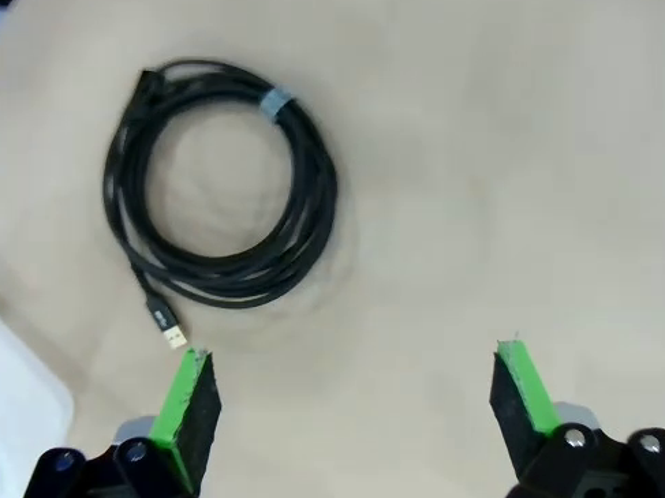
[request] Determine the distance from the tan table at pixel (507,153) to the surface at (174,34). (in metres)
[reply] Estimated: 0.210 m.
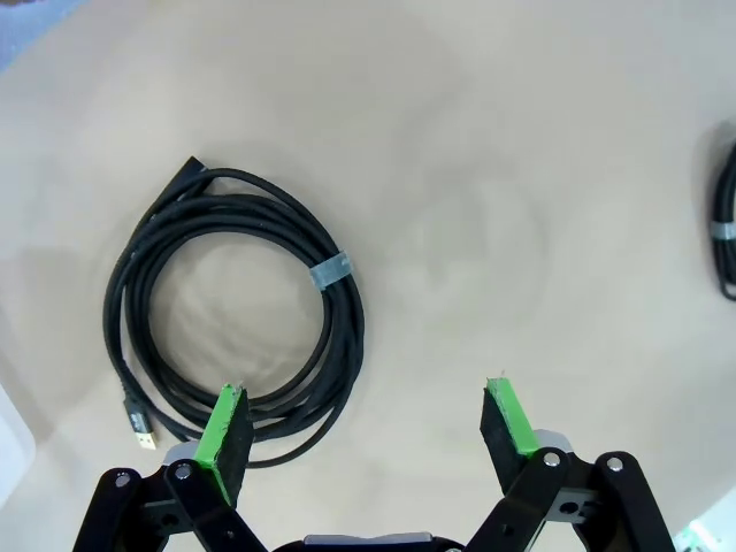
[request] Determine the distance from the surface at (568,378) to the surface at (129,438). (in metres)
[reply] Estimated: 0.271 m.
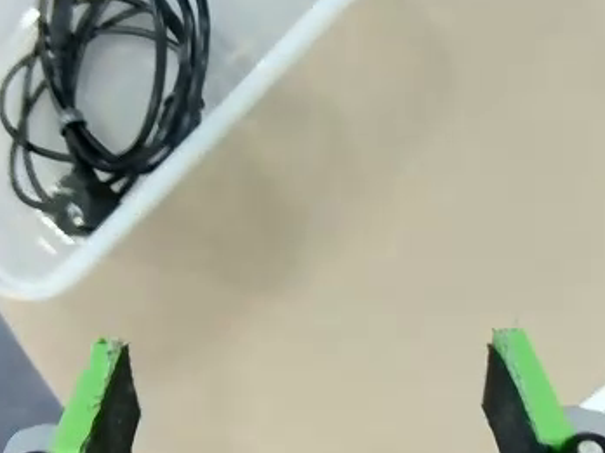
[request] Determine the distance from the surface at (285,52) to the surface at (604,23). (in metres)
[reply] Estimated: 0.268 m.
